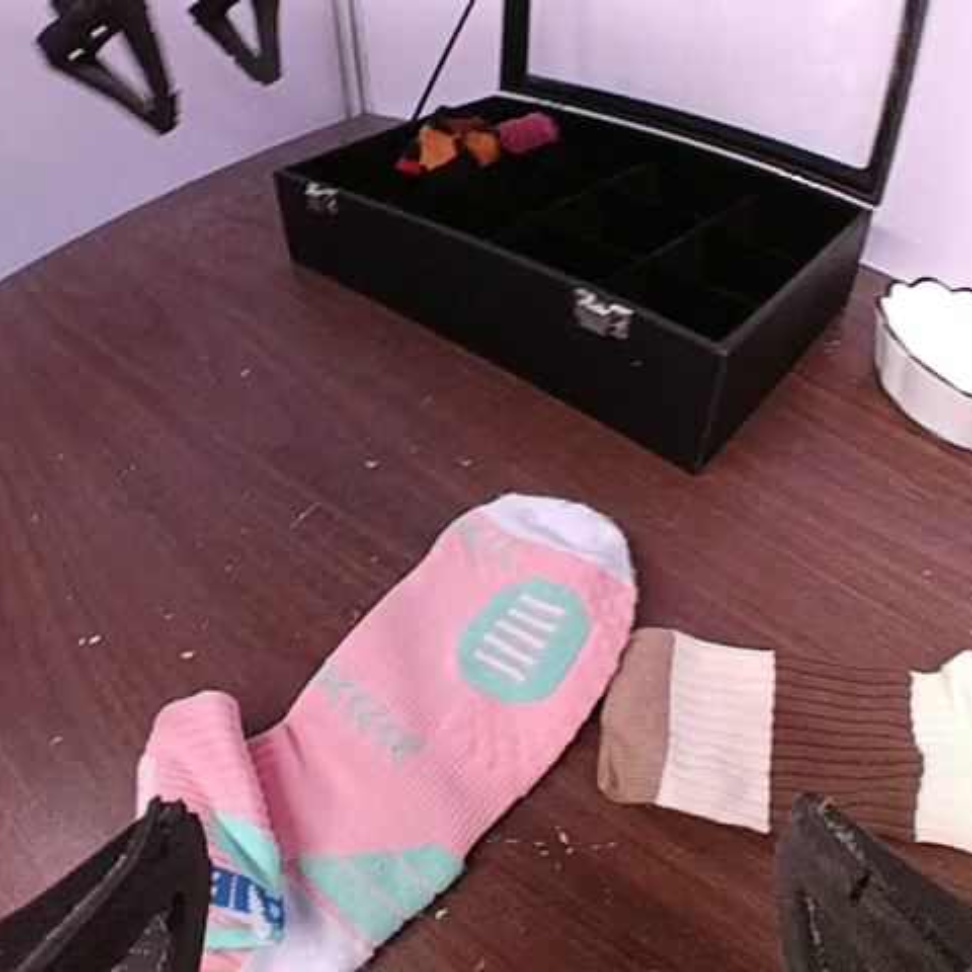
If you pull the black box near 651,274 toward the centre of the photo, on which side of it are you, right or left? Left
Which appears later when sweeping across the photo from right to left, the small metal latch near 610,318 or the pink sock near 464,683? The pink sock
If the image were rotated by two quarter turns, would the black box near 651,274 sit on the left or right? Left
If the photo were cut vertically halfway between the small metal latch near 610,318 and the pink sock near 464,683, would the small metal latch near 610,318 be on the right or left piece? Right
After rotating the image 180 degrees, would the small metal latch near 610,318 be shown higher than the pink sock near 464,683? No
